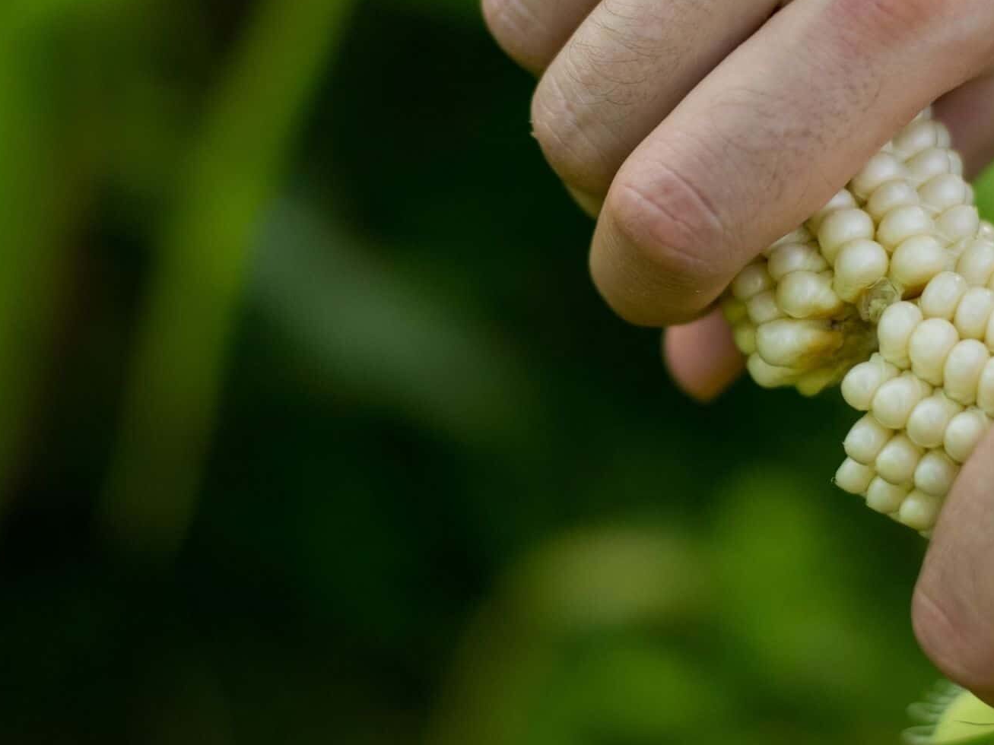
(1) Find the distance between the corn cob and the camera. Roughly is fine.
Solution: ~287 millimetres.
